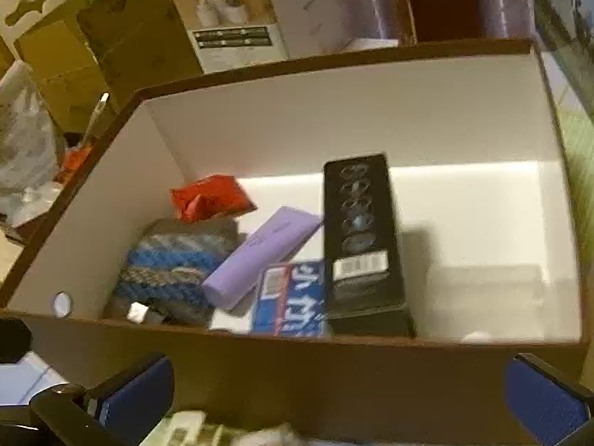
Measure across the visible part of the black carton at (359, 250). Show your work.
True size ≈ 4.3 cm
Endpoints: (324, 256), (399, 244)
Size in the image = √((399 - 324)² + (256 - 244)²) = 76 px
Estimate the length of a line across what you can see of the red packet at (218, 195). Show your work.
True size ≈ 6.5 cm
Endpoints: (173, 203), (244, 192)
Size in the image = √((244 - 173)² + (203 - 192)²) = 72 px
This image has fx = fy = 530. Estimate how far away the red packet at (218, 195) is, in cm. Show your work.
Depth = focal length · true size / size in the image = 530 · 6.5 / 72 = 47.8 cm
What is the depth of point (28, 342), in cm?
18.7
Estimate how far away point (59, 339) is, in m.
0.282
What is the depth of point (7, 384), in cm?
39.6
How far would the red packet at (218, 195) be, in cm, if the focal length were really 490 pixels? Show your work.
Depth = focal length · true size / size in the image = 490 · 6.5 / 72 = 44.2 cm
